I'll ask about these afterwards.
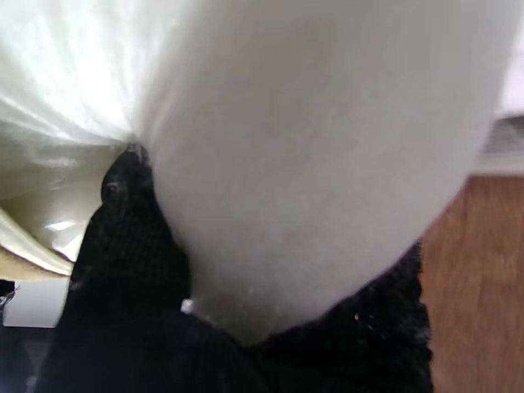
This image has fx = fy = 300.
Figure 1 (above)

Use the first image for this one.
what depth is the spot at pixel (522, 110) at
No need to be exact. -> 336 mm.
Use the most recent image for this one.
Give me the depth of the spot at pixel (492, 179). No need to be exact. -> 377 mm.
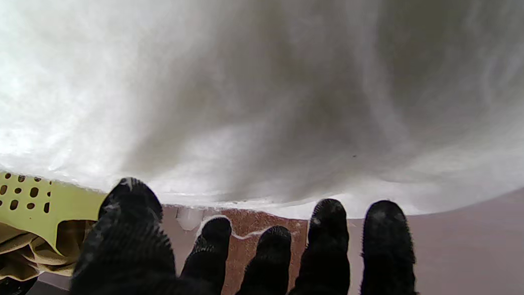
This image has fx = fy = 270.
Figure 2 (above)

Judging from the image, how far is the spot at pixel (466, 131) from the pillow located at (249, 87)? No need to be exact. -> 75 mm.
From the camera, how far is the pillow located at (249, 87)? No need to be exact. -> 76 mm.
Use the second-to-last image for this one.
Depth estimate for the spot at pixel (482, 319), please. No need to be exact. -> 342 mm.
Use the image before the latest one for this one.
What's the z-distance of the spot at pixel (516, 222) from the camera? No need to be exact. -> 353 mm.
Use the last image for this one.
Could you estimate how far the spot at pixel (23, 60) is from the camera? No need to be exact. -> 63 mm.
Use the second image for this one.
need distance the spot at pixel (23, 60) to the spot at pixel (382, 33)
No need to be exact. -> 83 mm.
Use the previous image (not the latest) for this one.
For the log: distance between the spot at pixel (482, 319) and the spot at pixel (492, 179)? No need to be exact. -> 166 mm.
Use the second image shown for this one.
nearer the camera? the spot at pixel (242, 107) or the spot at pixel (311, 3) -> The spot at pixel (311, 3).
